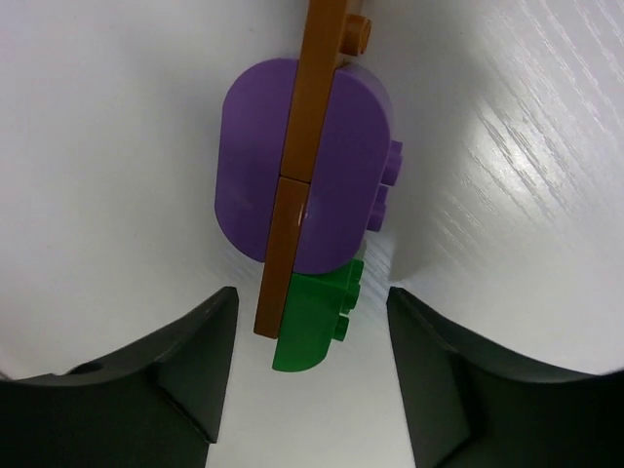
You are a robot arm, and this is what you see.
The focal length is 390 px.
Prompt: How far away does the spot at pixel x=399, y=354 sit from the point where this was shot?
1: 8.0 inches 2: 3.2 inches 3: 2.0 inches 4: 5.0 inches
Response: 4

Prompt: Please give distance of the spot at pixel x=213, y=411 from the spot at pixel x=137, y=124.
1: 2.7 inches 2: 4.2 inches 3: 6.6 inches
Response: 2

Prompt: From the camera, how far is the spot at pixel x=411, y=305?
1: 4.6 inches 2: 2.9 inches
Response: 1

Prompt: is the spot at pixel x=213, y=411 nearer to camera compared to the spot at pixel x=137, y=124
1: Yes 2: No
Response: 1

Prompt: Depth estimate for the spot at pixel x=383, y=426, please.
1: 7.8 inches 2: 15.4 inches
Response: 1

Prompt: Let me know the depth of the spot at pixel x=604, y=155.
1: 4.7 inches 2: 2.6 inches 3: 8.5 inches 4: 15.2 inches
Response: 1

Prompt: Has the spot at pixel x=586, y=211 got more than 2 inches of space between it and the camera?
1: No 2: Yes
Response: 2

Prompt: Length of the straight line joining the spot at pixel x=411, y=305 and the spot at pixel x=586, y=211?
1: 1.3 inches 2: 6.0 inches 3: 0.6 inches 4: 2.8 inches
Response: 4

